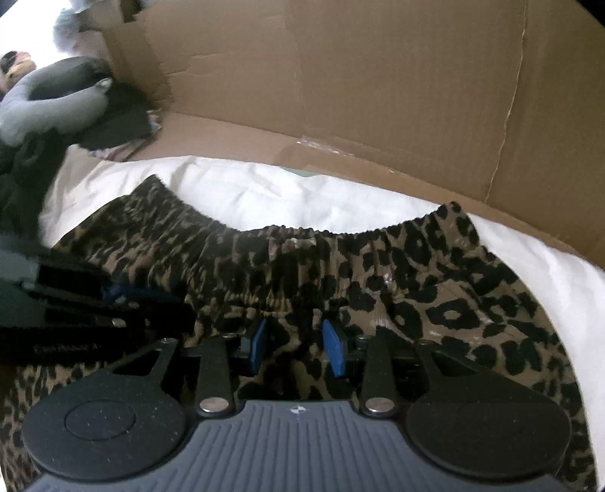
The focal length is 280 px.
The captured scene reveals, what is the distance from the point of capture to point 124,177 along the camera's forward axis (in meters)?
0.290

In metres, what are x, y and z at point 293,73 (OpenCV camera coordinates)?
(-0.004, -0.188, 0.243)

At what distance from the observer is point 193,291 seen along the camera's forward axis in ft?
0.544

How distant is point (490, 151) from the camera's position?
0.579 ft

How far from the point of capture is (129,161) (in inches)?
13.90

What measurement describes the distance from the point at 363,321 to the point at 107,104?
54.4 centimetres

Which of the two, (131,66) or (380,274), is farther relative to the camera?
(131,66)

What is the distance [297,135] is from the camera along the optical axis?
0.306 m

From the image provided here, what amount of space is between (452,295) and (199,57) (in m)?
0.402

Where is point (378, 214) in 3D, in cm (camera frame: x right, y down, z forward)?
(6.1, -3.2, 20.3)

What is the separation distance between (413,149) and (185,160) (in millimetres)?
241

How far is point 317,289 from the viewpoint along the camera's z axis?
0.537 feet

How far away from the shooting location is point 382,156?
0.848ft

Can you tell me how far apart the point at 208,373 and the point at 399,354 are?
0.058 m

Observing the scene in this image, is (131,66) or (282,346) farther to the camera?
(131,66)

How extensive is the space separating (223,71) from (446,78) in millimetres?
268

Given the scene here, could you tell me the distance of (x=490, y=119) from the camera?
15.7cm

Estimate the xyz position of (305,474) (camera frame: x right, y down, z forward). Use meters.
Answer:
(0.001, 0.037, 0.038)

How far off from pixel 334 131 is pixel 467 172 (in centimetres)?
14.0

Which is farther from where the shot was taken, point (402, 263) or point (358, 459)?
point (402, 263)

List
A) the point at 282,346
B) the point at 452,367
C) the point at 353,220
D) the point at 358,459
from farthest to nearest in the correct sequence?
the point at 353,220 → the point at 282,346 → the point at 452,367 → the point at 358,459

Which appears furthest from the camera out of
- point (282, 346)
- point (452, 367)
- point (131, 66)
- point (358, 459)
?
point (131, 66)

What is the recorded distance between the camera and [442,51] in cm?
14.2
